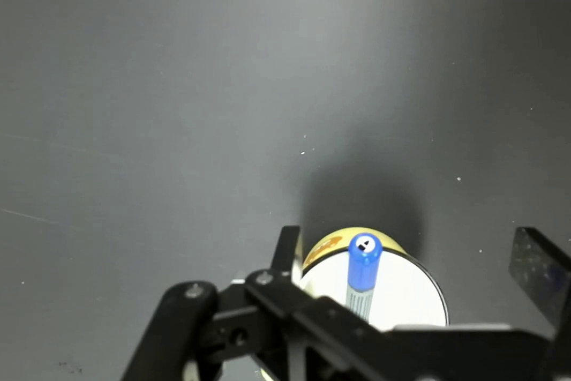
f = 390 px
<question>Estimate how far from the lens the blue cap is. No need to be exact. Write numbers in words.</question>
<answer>twenty centimetres</answer>
